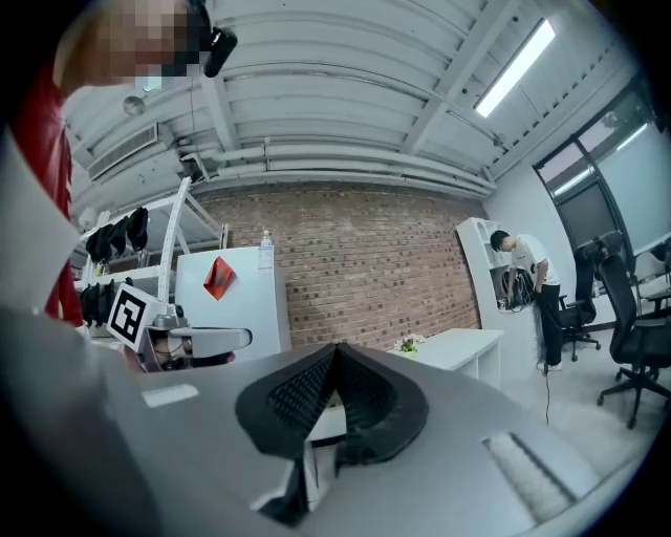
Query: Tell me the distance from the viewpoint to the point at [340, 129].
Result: 1.37 m.
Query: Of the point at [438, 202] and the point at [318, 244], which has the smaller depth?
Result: The point at [318, 244].
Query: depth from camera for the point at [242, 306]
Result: 0.61 m.
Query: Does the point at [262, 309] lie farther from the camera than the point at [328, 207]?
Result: No.
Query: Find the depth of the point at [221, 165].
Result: 1.20 m.
